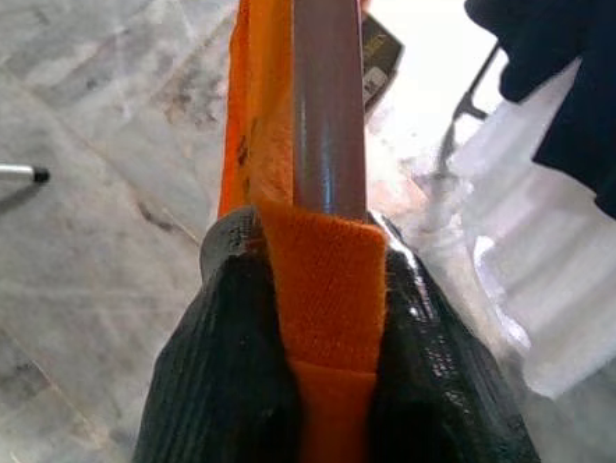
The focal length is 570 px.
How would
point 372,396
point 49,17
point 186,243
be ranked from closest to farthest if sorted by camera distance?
point 372,396 → point 186,243 → point 49,17

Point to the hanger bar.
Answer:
[328,57]

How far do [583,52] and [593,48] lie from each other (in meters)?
0.038

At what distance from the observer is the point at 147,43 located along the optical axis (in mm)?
1196

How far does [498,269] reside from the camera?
900mm

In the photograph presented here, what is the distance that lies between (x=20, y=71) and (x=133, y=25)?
0.892 feet

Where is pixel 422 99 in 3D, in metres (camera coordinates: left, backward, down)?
(-0.251, -1.272, -0.289)

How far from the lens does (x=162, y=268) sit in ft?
2.922

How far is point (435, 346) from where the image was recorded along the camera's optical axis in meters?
0.062

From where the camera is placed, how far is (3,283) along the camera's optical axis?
0.824 m

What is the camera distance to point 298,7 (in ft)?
0.259

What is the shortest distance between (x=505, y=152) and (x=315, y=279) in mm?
863

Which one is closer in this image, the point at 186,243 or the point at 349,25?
the point at 349,25

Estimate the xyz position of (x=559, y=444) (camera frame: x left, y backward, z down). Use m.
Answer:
(-0.364, -0.865, 0.309)

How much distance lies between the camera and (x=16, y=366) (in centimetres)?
76.0

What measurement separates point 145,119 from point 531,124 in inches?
26.43

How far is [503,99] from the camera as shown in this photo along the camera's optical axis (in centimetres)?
85.8
